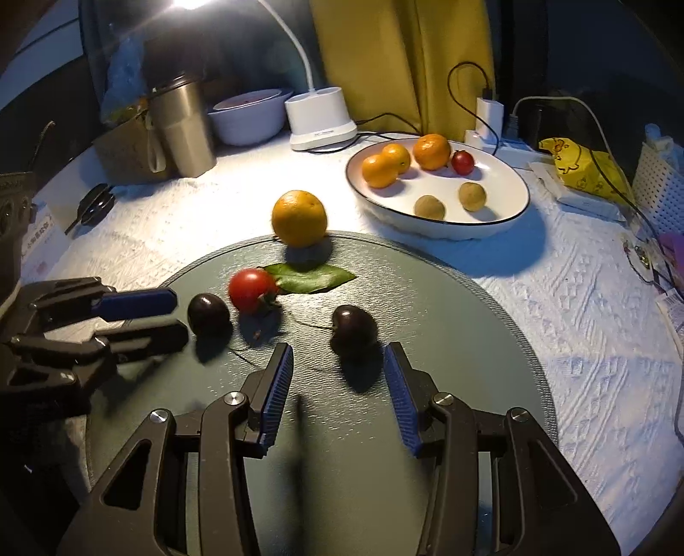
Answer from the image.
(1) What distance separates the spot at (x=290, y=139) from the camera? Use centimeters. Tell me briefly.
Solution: The camera is separated from the spot at (x=290, y=139) by 37.1 centimeters.
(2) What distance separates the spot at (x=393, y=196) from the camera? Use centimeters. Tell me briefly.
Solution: The camera is separated from the spot at (x=393, y=196) by 23.6 centimeters.
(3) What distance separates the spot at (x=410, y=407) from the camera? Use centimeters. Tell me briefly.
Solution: The camera is separated from the spot at (x=410, y=407) by 7.7 centimeters.
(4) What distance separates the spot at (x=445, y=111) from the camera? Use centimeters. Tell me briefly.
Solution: The camera is separated from the spot at (x=445, y=111) by 31.7 centimeters.
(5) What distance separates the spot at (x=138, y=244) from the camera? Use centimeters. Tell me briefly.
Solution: The camera is separated from the spot at (x=138, y=244) by 24.8 centimeters.
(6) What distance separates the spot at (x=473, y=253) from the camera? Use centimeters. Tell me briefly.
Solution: The camera is separated from the spot at (x=473, y=253) by 18.6 centimeters.
